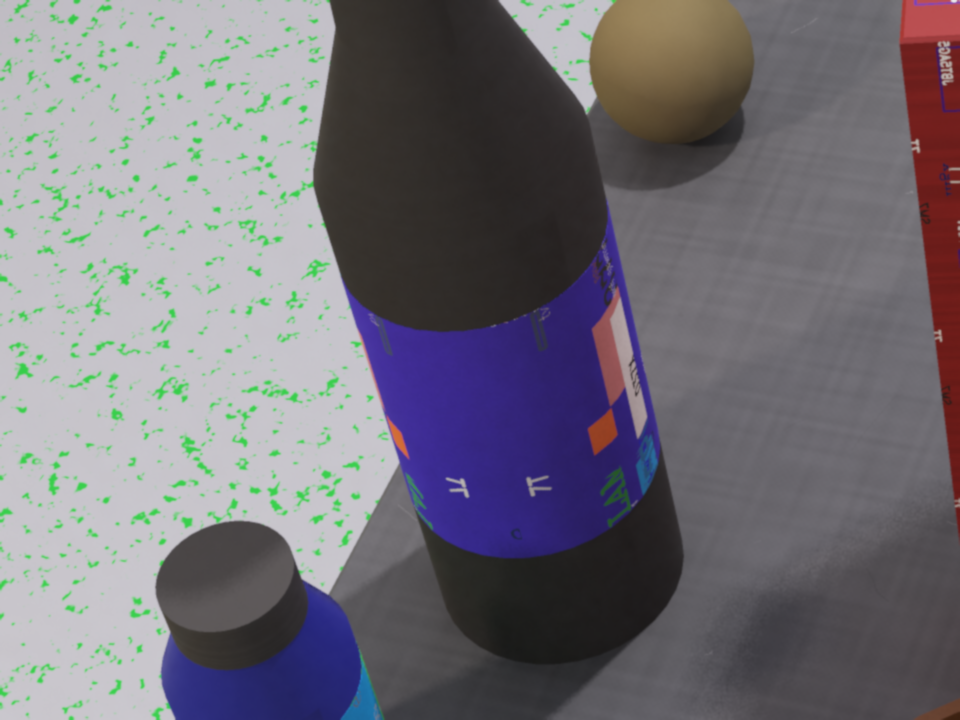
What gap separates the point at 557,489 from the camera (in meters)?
0.674

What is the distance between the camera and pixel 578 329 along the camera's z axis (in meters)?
0.647

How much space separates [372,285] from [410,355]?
0.78 inches

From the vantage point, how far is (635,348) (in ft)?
2.222

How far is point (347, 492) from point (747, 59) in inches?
33.00

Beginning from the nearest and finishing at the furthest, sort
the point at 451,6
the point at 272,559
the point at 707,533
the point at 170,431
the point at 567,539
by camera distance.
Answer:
the point at 451,6, the point at 272,559, the point at 567,539, the point at 707,533, the point at 170,431

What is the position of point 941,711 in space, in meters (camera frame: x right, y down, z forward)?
(0.096, 0.073, 0.627)

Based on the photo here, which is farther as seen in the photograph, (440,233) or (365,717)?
(365,717)

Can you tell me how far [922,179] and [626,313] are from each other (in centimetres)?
11.9

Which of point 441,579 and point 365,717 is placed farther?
point 441,579

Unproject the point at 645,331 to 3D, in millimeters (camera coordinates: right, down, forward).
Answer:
(43, -7, 787)

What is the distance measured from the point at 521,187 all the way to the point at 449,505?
96 millimetres

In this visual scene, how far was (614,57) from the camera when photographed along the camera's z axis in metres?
0.808

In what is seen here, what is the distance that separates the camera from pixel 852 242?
0.795 metres

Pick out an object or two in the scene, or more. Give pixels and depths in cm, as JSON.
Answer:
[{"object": "bottle", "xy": [255, 634], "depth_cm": 62.8}]

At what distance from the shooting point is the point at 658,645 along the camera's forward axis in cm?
71.6

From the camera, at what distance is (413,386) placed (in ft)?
2.150

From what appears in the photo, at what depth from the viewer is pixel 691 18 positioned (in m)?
0.804
